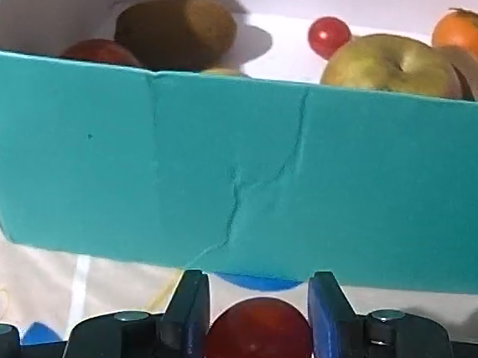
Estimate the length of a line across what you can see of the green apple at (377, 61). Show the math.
Actual span ≈ 6.0 cm
Opposite edges: (331, 56), (454, 70)
Apparent span = √((454 - 331)² + (70 - 56)²) = 124 px
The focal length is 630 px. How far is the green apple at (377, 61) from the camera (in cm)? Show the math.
Distance = focal length · actual span / apparent span = 630 · 6.0 / 124 = 30.5 cm
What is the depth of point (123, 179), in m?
0.229
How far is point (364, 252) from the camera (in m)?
0.248
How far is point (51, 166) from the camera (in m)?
0.229
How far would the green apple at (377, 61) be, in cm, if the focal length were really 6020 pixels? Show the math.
Distance = focal length · actual span / apparent span = 6020 · 6.0 / 124 = 291.3 cm
